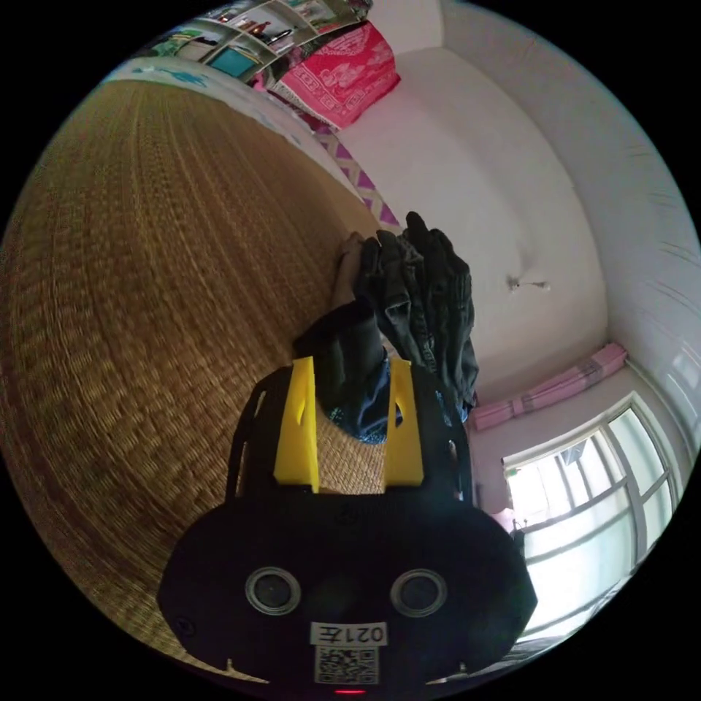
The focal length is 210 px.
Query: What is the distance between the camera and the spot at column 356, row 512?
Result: Looks like 0.047m.
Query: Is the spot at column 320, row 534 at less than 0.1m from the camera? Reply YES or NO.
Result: YES
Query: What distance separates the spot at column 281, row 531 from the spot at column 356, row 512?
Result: Straight line: 0.021m.
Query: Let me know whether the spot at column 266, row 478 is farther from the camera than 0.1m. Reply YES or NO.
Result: NO
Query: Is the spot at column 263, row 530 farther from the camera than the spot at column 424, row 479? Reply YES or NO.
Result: NO
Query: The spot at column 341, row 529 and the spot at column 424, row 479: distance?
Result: It comes to 0.033m.
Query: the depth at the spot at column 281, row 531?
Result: It's about 0.041m away.
